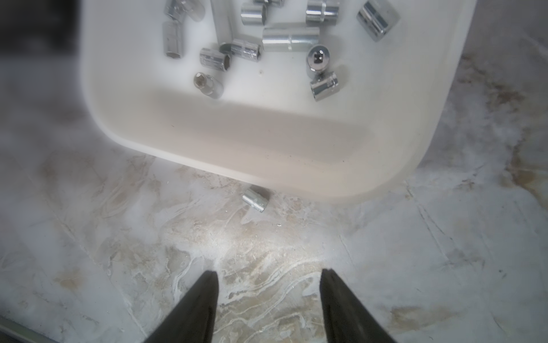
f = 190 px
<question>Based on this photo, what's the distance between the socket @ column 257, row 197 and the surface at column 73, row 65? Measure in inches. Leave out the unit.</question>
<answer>10.6</answer>
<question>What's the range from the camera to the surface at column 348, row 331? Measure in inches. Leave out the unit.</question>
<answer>2.6</answer>
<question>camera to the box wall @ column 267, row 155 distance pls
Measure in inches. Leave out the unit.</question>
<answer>7.3</answer>
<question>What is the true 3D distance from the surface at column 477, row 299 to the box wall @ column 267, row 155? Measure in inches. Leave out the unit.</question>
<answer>8.6</answer>
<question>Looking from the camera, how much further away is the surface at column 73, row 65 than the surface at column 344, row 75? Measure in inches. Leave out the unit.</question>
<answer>2.5</answer>
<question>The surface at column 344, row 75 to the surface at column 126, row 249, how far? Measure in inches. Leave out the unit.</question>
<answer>12.2</answer>
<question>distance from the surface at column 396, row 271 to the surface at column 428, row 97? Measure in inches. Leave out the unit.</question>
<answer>5.8</answer>
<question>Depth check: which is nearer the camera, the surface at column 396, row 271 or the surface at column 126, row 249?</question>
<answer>surface at column 396, row 271</answer>
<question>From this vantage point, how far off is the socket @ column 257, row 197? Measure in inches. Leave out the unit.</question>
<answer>7.4</answer>
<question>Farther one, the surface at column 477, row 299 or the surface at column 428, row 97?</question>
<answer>surface at column 477, row 299</answer>
